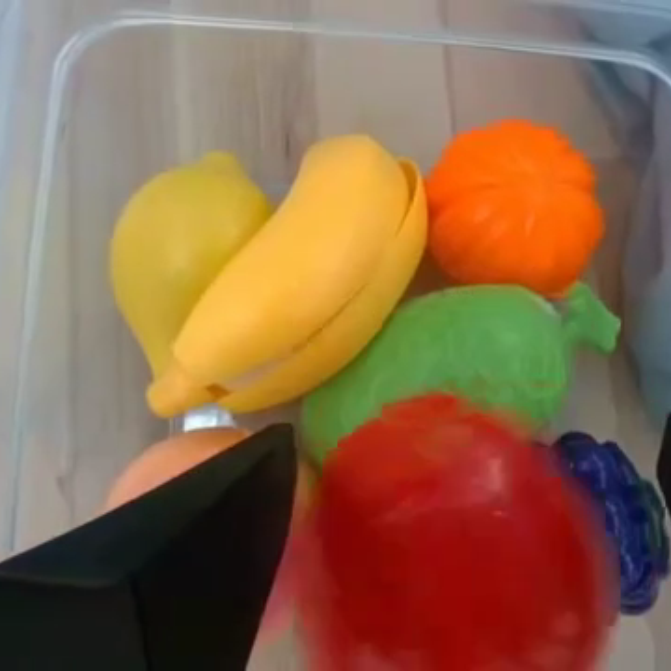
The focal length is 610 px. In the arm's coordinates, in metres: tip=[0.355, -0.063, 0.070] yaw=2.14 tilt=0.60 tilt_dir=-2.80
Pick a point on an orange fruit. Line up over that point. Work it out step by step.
Orange fruit: at (515, 198)
Where the gripper would land: (473, 447)
Error right in the picture: about 0.020 m
Error up in the picture: about 0.066 m
Picture right, in the arm's axes = (cos(yaw), sin(yaw)) = (cos(2.14), sin(2.14)) = (-0.539, 0.842)
Picture up, in the arm's axes = (-sin(yaw), cos(yaw)) = (-0.842, -0.539)
Move = error right * picture right + error up * picture up = 0.020 * (-0.539, 0.842) + 0.066 * (-0.842, -0.539) = (-0.066, -0.019) m
Target = tip + move = (0.355, -0.063) + (-0.066, -0.019) = (0.289, -0.082) m
Length of the move = sqrt((-0.066)^2 + (-0.019)^2) = 0.069 m
Already lined up (within 0.02 m)? 0.069 >= 0.02, so no
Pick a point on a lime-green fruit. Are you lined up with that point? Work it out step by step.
Lime-green fruit: at (450, 355)
Where the gripper would land: (473, 447)
Error right in the picture: about 0.000 m
Error up in the picture: about 0.022 m
Picture right, in the arm's axes = (cos(yaw), sin(yaw)) = (cos(2.14), sin(2.14)) = (-0.539, 0.842)
Picture up, in the arm's axes = (-sin(yaw), cos(yaw)) = (-0.842, -0.539)
Move = error right * picture right + error up * picture up = 0.000 * (-0.539, 0.842) + 0.022 * (-0.842, -0.539) = (-0.019, -0.012) m
Target = tip + move = (0.355, -0.063) + (-0.019, -0.012) = (0.336, -0.075) m
Length of the move = sqrt((-0.019)^2 + (-0.012)^2) = 0.022 m
Lined up (within 0.02 m)? 0.022 >= 0.02, so no
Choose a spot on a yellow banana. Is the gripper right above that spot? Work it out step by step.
Yellow banana: at (304, 274)
Where the gripper would land: (473, 447)
Error right in the picture: about -0.032 m
Error up in the picture: about 0.035 m
Picture right, in the arm's axes = (cos(yaw), sin(yaw)) = (cos(2.14), sin(2.14)) = (-0.539, 0.842)
Picture up, in the arm's axes = (-sin(yaw), cos(yaw)) = (-0.842, -0.539)
Move = error right * picture right + error up * picture up = -0.032 * (-0.539, 0.842) + 0.035 * (-0.842, -0.539) = (-0.012, -0.046) m
Target = tip + move = (0.355, -0.063) + (-0.012, -0.046) = (0.343, -0.109) m
Length of the move = sqrt((-0.012)^2 + (-0.046)^2) = 0.048 m
Lined up (within 0.02 m)? 0.048 >= 0.02, so no
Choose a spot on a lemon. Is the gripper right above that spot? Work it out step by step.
Lemon: at (170, 235)
Where the gripper would land: (473, 447)
Error right in the picture: about -0.064 m
Error up in the picture: about 0.050 m
Picture right, in the arm's axes = (cos(yaw), sin(yaw)) = (cos(2.14), sin(2.14)) = (-0.539, 0.842)
Picture up, in the arm's axes = (-sin(yaw), cos(yaw)) = (-0.842, -0.539)
Move = error right * picture right + error up * picture up = -0.064 * (-0.539, 0.842) + 0.050 * (-0.842, -0.539) = (-0.008, -0.081) m
Target = tip + move = (0.355, -0.063) + (-0.008, -0.081) = (0.347, -0.144) m
Length of the move = sqrt((-0.008)^2 + (-0.081)^2) = 0.081 m
Lined up (within 0.02 m)? 0.081 >= 0.02, so no
